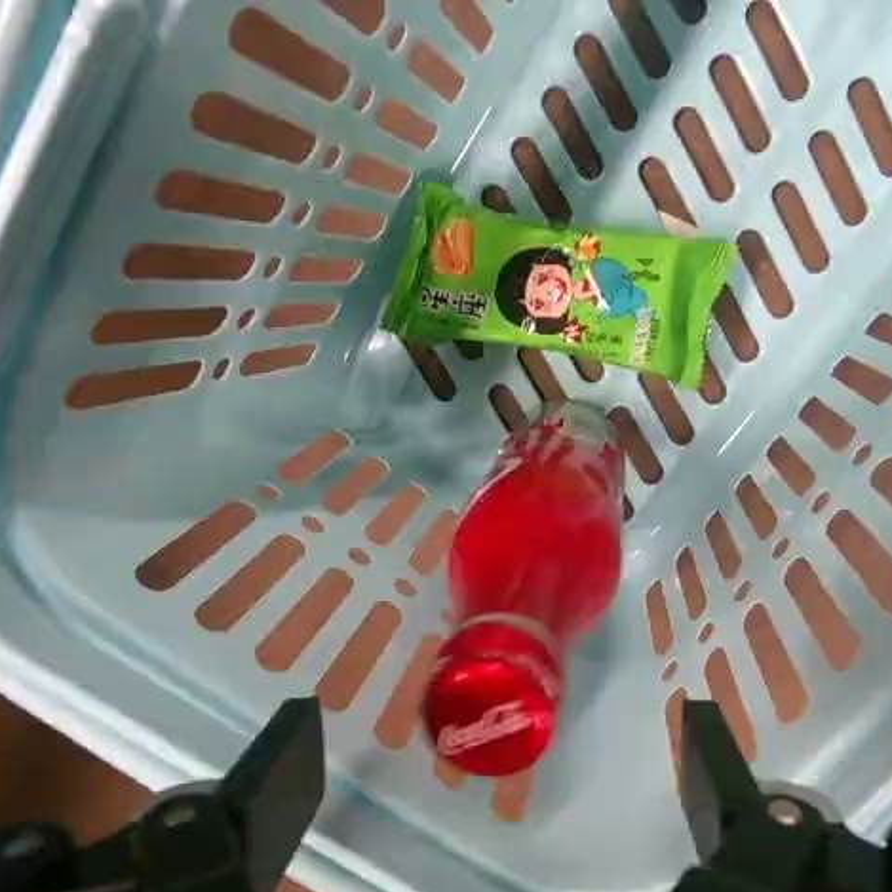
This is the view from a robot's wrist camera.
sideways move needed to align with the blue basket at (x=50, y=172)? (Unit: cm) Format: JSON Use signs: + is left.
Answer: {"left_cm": 8.5}
